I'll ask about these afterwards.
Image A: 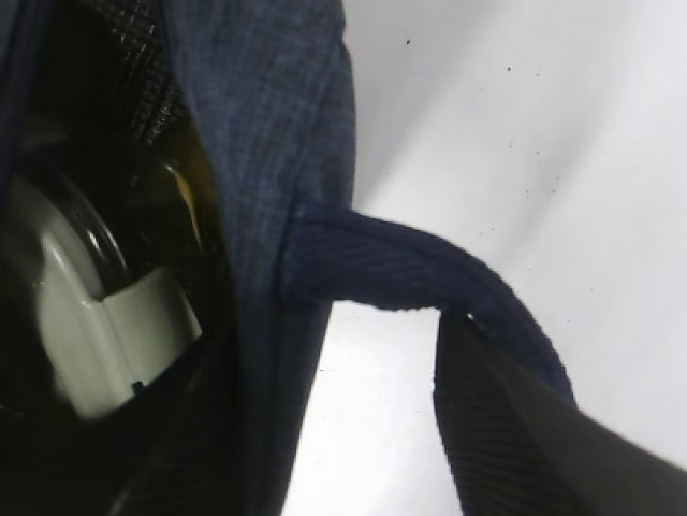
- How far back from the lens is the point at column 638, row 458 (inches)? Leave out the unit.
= 2.7
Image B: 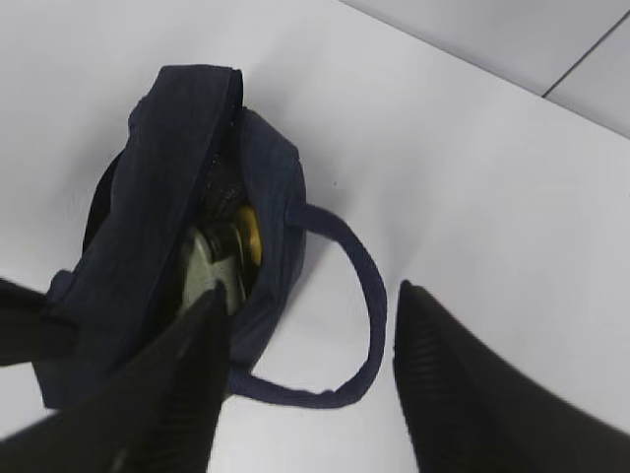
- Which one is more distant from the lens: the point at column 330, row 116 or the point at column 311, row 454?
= point at column 330, row 116
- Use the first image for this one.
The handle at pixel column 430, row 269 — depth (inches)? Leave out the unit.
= 3.9
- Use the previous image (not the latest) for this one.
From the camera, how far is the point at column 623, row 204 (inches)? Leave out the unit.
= 10.4
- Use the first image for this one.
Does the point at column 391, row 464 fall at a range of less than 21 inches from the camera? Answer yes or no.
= Yes
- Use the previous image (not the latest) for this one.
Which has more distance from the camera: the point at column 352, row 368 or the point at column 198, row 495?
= point at column 352, row 368
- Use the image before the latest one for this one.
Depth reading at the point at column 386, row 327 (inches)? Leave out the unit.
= 10.7
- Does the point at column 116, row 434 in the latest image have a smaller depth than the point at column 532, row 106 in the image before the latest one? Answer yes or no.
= Yes
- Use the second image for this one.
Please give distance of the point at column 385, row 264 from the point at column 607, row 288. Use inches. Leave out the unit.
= 8.1
